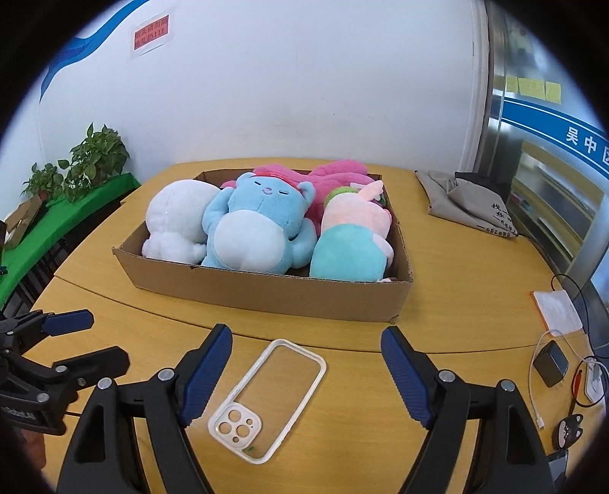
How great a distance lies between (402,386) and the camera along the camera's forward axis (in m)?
0.087

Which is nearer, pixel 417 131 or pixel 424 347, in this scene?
pixel 424 347

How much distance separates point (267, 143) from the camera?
2.837 feet

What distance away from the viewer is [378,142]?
0.800m

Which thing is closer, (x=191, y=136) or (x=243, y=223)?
(x=243, y=223)

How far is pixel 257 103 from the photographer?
0.749 meters

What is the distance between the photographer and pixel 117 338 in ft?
0.865

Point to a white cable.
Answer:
[531, 378]

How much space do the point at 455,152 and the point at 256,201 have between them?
904 millimetres

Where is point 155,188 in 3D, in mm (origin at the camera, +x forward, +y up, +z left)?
(714, 280, 564)

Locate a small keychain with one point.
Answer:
(568, 427)

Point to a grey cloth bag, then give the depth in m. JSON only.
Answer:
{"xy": [464, 201], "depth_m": 0.521}

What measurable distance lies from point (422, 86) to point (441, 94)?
0.084 metres

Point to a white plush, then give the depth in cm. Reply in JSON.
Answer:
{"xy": [175, 219], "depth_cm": 32.2}

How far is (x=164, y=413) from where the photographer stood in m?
0.053

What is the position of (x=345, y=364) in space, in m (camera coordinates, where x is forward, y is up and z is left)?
(0.263, -0.123, -0.048)

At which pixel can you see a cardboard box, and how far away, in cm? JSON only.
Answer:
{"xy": [266, 292], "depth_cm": 28.4}

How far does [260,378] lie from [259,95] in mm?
931

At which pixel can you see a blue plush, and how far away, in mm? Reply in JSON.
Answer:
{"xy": [254, 224], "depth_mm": 299}

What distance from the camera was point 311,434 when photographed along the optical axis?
0.648ft

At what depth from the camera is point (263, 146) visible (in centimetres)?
87.4

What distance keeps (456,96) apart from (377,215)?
32.09 inches

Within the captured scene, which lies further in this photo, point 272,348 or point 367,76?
point 367,76
